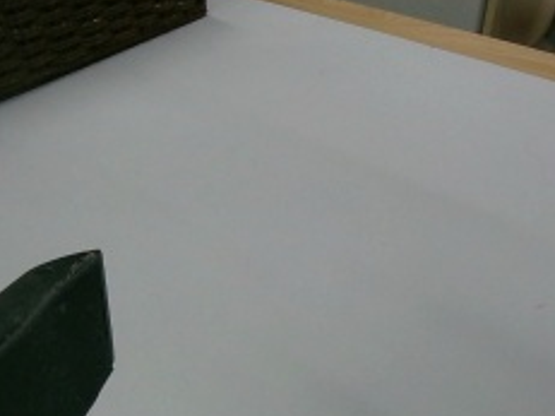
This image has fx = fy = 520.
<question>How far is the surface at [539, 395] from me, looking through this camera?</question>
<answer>I'd say 20.6 cm.</answer>
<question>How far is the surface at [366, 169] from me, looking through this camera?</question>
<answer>I'd say 33.3 cm.</answer>
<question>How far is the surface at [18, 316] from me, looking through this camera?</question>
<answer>I'd say 7.1 cm.</answer>
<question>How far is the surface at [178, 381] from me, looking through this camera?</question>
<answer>I'd say 22.4 cm.</answer>
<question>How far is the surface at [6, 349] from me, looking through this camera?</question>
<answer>I'd say 6.6 cm.</answer>
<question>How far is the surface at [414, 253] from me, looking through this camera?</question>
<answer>I'd say 27.3 cm.</answer>
